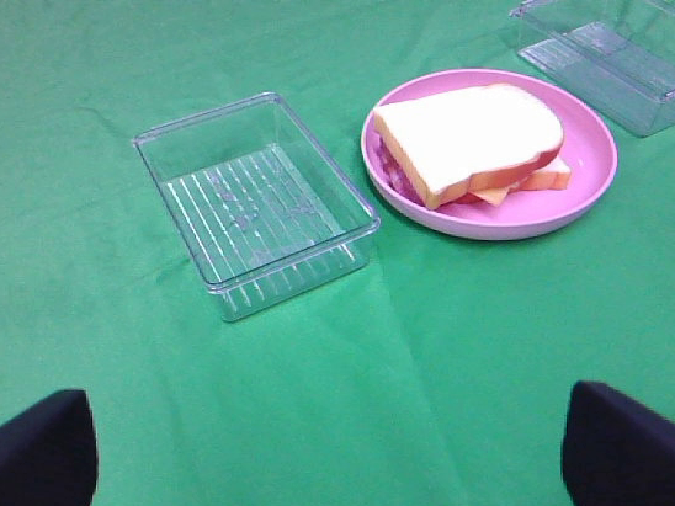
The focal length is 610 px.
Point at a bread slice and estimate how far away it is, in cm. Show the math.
Position in the image: (476, 138)
Edge pixels: (396, 160), (553, 114)
Apparent size = √((553 − 396)² + (160 − 114)²) = 164 px
Physical size ≈ 14.1 cm
Depth = focal length × physical size / apparent size = 610 × 14.1 / 164 = 52.4 cm
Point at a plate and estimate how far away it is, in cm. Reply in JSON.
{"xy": [529, 214], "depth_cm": 49.4}
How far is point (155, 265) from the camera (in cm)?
47.9
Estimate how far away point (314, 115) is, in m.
0.600
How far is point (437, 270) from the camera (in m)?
0.465
